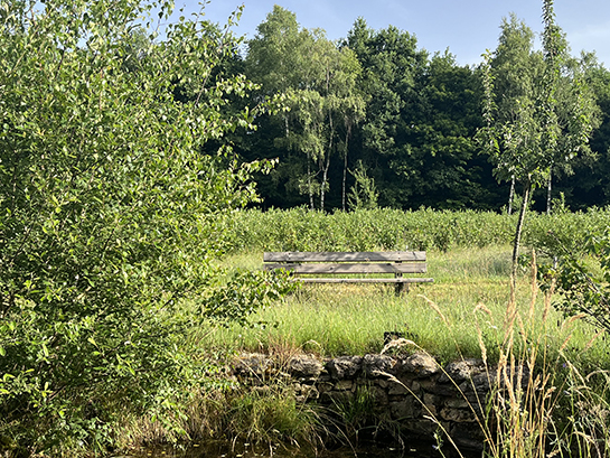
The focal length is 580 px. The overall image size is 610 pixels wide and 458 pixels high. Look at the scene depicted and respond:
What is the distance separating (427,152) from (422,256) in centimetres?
3250

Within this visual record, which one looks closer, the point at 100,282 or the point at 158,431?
the point at 100,282

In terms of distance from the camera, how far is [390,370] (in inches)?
235

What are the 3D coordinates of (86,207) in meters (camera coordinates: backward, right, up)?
(-4.04, -1.54, 0.15)

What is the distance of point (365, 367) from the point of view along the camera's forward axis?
6069 millimetres

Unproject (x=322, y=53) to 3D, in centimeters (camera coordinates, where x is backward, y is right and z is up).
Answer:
(-3564, 103, 1055)

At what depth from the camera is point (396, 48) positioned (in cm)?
4898

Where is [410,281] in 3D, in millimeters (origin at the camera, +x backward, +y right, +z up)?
(-10894, 1931, -976)

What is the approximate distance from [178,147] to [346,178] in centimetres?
3977

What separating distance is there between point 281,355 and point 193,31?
3.30 m

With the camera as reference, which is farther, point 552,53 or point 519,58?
point 519,58

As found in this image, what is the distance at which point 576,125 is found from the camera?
10.5 metres

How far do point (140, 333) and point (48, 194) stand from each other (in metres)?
1.20

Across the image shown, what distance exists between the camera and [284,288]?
4.79m

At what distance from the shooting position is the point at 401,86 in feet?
153

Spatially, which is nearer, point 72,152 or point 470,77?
point 72,152

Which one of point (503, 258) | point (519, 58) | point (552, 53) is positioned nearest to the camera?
point (552, 53)

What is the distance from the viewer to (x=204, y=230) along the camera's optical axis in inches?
179

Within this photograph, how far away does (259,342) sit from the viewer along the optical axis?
6.40 meters

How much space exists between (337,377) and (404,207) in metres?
37.8

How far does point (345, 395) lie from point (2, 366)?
3349 millimetres

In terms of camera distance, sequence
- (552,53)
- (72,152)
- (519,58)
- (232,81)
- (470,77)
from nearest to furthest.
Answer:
1. (72,152)
2. (232,81)
3. (552,53)
4. (519,58)
5. (470,77)

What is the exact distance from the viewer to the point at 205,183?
475 cm
